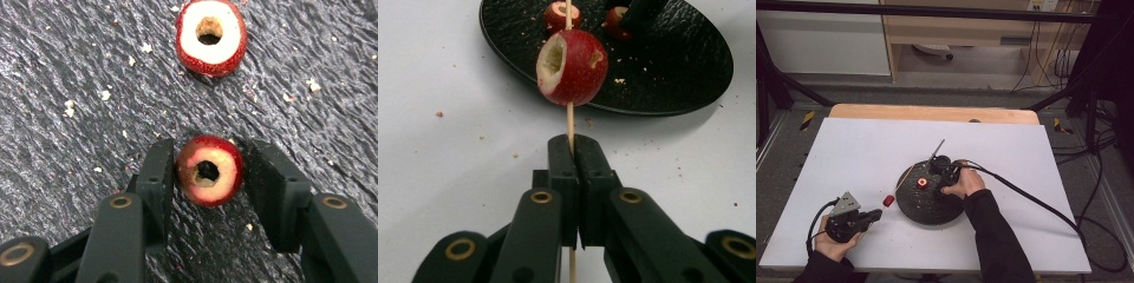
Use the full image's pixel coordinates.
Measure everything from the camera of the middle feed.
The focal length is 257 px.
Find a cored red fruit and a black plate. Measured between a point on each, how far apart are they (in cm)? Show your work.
Cored red fruit: at (572, 67), depth ≈ 9.0 cm
Black plate: at (677, 75), depth ≈ 19.8 cm
Offset in the image plane ≈ 9.6 cm
Depth offset = 19.8 - 9.0 = 10.8 cm
Straight-line distance = sqrt(offset in the image plane^2 + depth offset^2) = sqrt(9.6^2 + 10.8^2) = 14.4 cm
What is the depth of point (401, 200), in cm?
12.8
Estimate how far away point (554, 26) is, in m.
0.199
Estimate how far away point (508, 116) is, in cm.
16.9
